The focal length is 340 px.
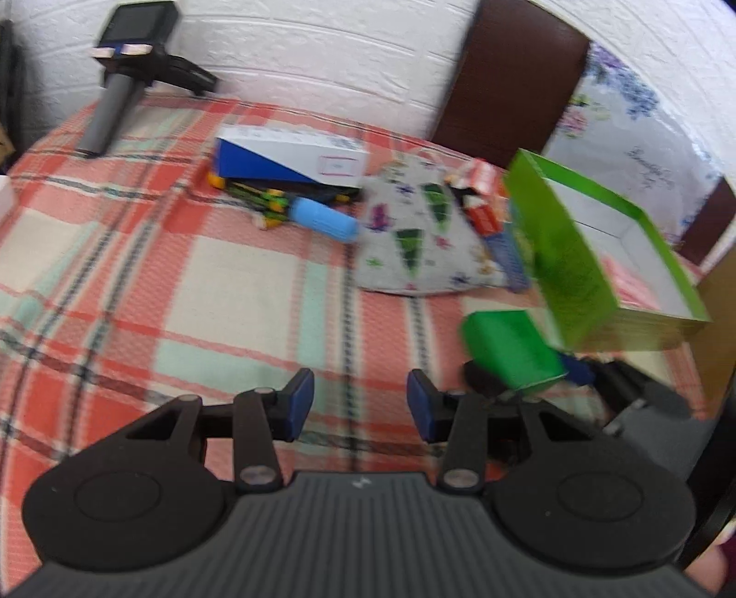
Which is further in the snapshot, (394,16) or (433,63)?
(433,63)

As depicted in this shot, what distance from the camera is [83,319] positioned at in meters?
0.16

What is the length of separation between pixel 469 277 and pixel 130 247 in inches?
9.14

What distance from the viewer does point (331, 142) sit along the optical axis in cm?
25.0

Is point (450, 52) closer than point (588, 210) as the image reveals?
Yes

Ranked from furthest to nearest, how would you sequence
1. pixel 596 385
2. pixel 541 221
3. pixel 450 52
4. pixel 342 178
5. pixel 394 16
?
pixel 450 52, pixel 394 16, pixel 541 221, pixel 342 178, pixel 596 385

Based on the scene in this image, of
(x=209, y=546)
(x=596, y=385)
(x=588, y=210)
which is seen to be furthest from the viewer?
(x=588, y=210)

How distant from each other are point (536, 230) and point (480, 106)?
0.21 metres

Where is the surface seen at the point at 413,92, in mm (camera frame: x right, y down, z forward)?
(72, -274, 397)

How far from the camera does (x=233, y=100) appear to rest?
37.1 cm

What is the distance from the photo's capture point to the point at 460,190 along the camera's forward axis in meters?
0.24

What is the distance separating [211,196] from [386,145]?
222 mm

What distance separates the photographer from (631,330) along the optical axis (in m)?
0.23

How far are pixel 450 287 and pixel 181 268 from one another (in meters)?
0.18

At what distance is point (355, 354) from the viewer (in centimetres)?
20.0

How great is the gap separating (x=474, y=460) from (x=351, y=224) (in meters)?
0.16

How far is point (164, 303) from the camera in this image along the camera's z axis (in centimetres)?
18.2

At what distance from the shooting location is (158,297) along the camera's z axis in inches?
7.20

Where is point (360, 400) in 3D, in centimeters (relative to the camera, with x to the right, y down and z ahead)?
(0.1, 5.6, 18.4)

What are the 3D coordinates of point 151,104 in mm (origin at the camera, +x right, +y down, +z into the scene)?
(-257, -240, 319)

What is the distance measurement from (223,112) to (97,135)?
15.2 centimetres

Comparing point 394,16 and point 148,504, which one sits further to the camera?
point 394,16

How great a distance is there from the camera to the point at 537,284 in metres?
0.29
